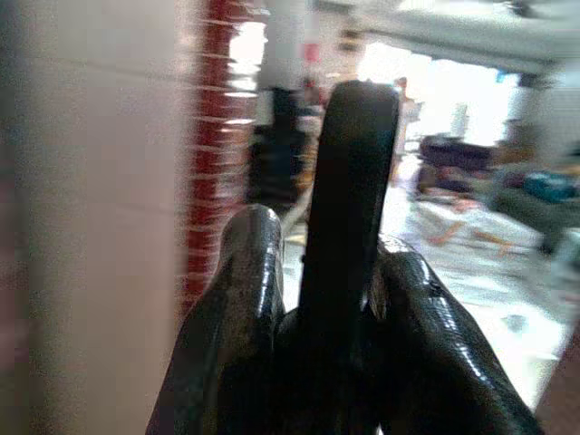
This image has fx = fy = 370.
Seen from the camera, the point at (194,134) lies at a depth of sixty-six centimetres.
Going straight from the point at (194,134) to the point at (266,250) covers sixty-two centimetres.
Seen from the camera, the point at (475,333) lies at a depth of six centimetres.
The distance from the camera to the point at (378,210) is six centimetres.
Looking through the camera, the point at (266,250) is about eight centimetres away.
The estimated depth of the point at (58,376) from the camera is eighty-six centimetres.
